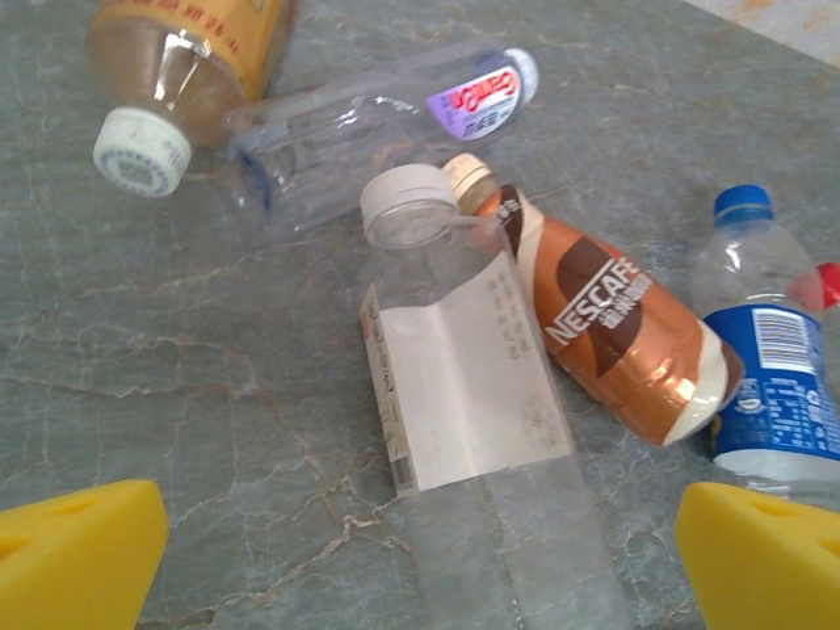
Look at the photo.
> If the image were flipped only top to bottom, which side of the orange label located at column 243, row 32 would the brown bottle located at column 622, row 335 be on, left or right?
right
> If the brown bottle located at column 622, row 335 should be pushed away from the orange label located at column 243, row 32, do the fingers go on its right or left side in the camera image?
left
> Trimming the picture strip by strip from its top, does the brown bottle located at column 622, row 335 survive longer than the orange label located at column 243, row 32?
yes
